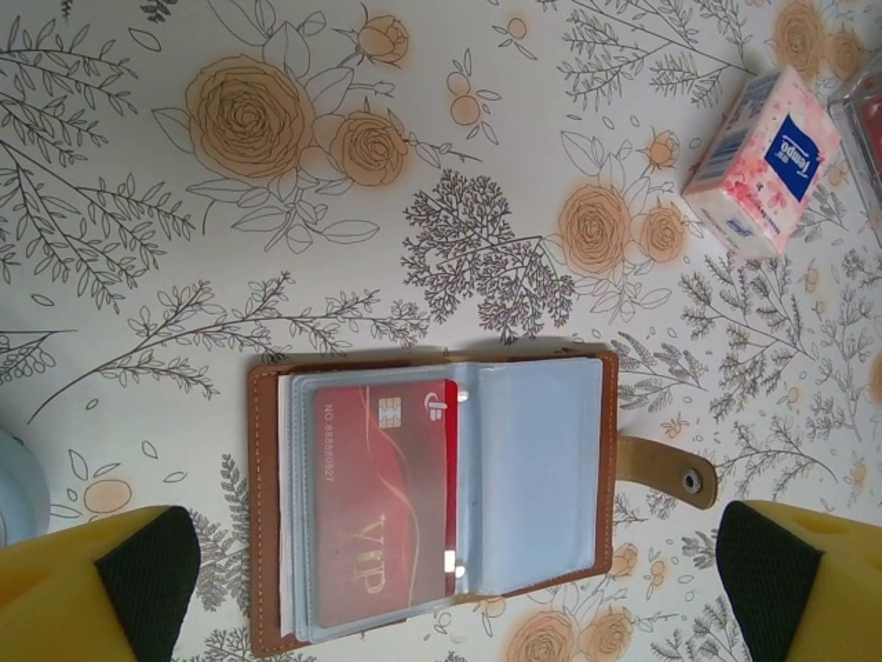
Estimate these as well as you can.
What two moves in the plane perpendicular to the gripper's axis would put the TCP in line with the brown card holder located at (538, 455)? Right 3.5 centimetres and down 6.9 centimetres
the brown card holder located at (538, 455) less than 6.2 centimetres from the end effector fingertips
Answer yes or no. No
